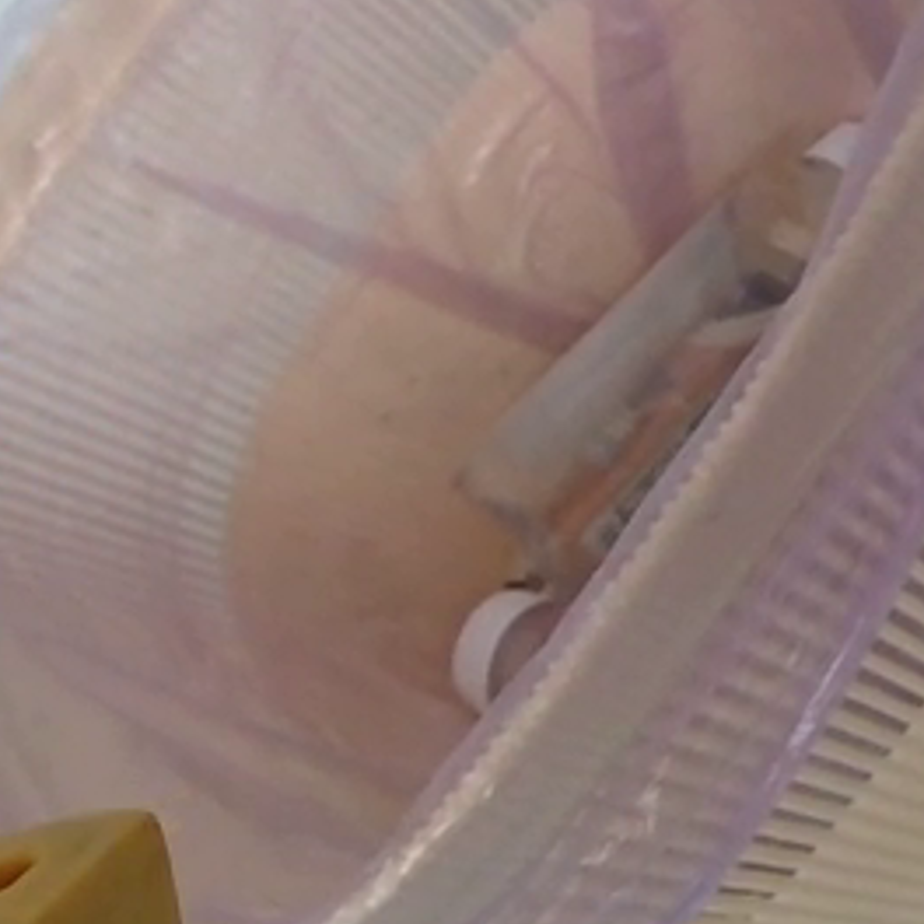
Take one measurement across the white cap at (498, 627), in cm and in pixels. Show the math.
Actual size ~ 3.6 cm
Edge pixels: (459, 693), (523, 588)
Apparent size = sqrt((523 - 459)**2 + (693 - 588)**2) = 123 px
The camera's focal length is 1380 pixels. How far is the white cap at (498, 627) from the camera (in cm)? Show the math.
Depth = focal length * actual size / apparent size = 1380 * 3.6 / 123 = 40.4 cm
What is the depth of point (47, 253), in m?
0.346
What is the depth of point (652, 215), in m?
0.446
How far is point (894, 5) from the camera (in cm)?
31.4
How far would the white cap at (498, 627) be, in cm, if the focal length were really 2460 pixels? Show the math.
Depth = focal length * actual size / apparent size = 2460 * 3.6 / 123 = 72.0 cm
